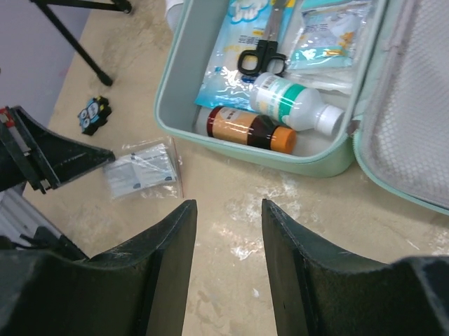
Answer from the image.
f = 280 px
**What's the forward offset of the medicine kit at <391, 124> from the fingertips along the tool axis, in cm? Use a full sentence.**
The remaining forward travel before the fingers are even with the medicine kit at <391, 124> is 7.0 centimeters.

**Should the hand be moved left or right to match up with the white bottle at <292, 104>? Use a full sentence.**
With the gripper as reference, the white bottle at <292, 104> sits to the right.

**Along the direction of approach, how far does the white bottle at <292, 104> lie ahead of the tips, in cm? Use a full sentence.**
Depth-wise, along the approach, the white bottle at <292, 104> lies in front of the fingers by 14.6 centimeters.

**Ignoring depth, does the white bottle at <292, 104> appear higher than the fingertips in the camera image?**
Yes.

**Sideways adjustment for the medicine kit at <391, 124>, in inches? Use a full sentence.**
The left/right displacement of the medicine kit at <391, 124> relative to the tool tip is 4.6 inches to the right.

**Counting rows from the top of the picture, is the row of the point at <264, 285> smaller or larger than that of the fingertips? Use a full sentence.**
The row number is larger for the point at <264, 285>.

